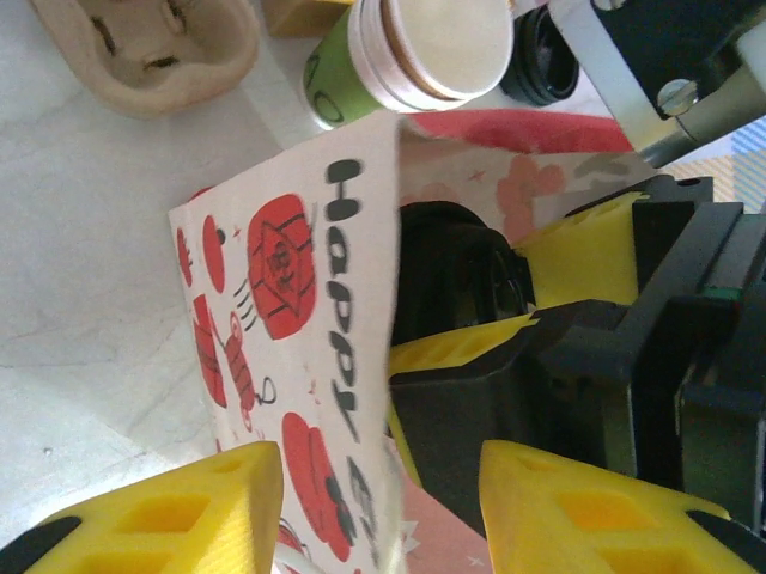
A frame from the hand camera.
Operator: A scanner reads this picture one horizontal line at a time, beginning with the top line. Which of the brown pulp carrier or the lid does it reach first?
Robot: The brown pulp carrier.
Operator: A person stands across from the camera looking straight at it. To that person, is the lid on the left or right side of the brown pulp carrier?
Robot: Left.
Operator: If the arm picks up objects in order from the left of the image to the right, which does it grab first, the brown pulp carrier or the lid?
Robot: The brown pulp carrier.
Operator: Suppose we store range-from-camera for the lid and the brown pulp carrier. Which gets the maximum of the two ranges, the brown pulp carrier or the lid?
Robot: The brown pulp carrier.
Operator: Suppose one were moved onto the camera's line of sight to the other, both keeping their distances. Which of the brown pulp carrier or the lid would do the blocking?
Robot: The lid.
